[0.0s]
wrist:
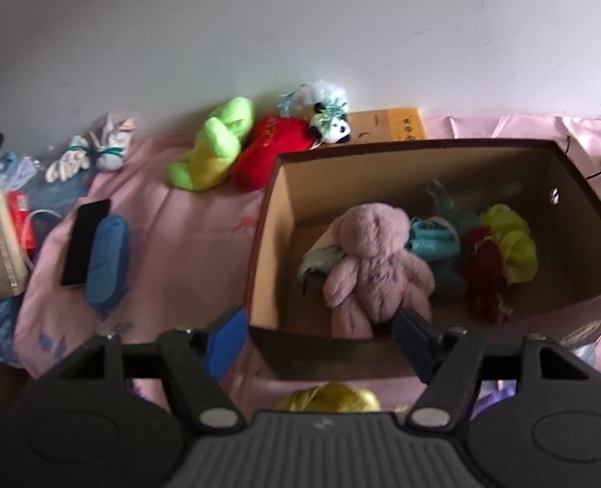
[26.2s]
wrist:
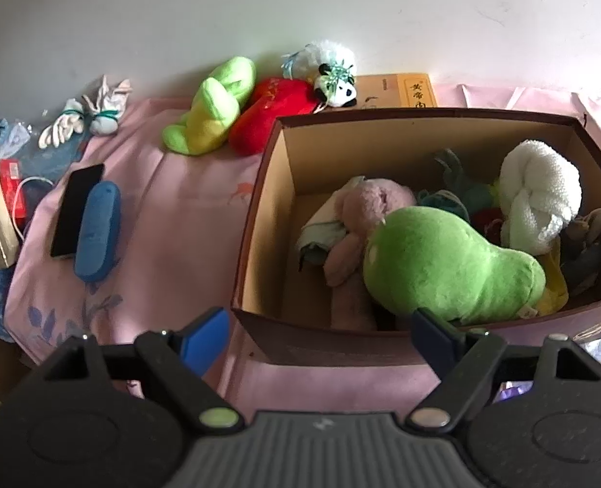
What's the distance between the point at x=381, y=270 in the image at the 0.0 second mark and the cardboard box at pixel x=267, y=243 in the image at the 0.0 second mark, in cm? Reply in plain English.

About 10.2cm apart.

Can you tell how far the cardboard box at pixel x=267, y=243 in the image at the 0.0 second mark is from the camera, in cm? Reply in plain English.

Roughly 31.8cm from the viewpoint.

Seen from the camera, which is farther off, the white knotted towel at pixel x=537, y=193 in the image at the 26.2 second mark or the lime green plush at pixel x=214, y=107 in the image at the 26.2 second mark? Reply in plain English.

Farther: the lime green plush

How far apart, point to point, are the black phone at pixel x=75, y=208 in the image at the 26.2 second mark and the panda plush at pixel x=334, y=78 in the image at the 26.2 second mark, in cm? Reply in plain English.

Just about 43.1cm.

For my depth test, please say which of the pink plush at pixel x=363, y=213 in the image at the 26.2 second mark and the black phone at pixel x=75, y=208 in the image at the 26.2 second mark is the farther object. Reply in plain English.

Looks like the black phone.

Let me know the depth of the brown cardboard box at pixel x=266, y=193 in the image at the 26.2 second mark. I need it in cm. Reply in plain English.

29.8cm from the camera.

